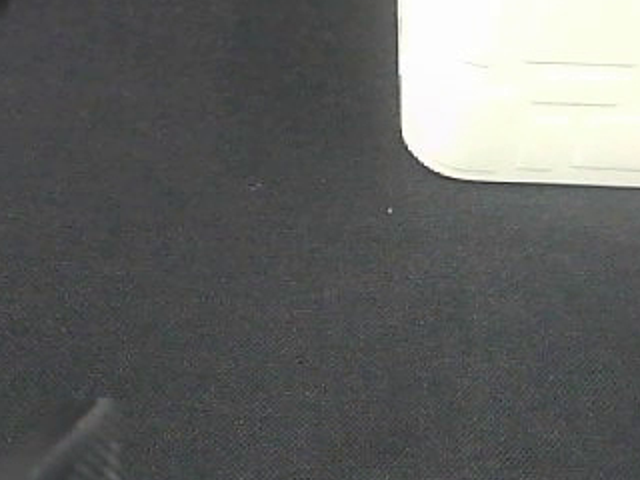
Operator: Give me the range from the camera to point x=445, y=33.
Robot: 15.3 in
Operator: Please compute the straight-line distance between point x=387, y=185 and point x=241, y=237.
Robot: 2.9 in
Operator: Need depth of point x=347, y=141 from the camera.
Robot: 18.7 in
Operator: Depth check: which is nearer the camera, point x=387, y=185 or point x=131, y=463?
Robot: point x=131, y=463
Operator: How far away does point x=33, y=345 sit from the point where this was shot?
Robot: 16.0 in
